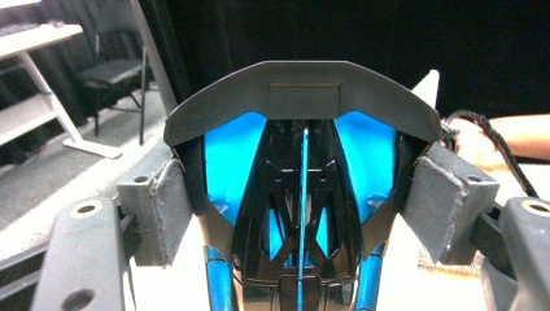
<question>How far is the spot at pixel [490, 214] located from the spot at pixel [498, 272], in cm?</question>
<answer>1.4 cm</answer>
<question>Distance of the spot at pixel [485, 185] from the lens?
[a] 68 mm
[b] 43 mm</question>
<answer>a</answer>
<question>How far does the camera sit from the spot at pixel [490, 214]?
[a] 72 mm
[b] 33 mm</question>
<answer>a</answer>
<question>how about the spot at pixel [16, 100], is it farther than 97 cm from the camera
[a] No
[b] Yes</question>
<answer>b</answer>
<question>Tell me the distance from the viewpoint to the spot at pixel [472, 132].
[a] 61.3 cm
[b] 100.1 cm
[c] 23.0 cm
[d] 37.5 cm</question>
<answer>d</answer>
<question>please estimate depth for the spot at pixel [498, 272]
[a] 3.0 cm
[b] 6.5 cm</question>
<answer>b</answer>
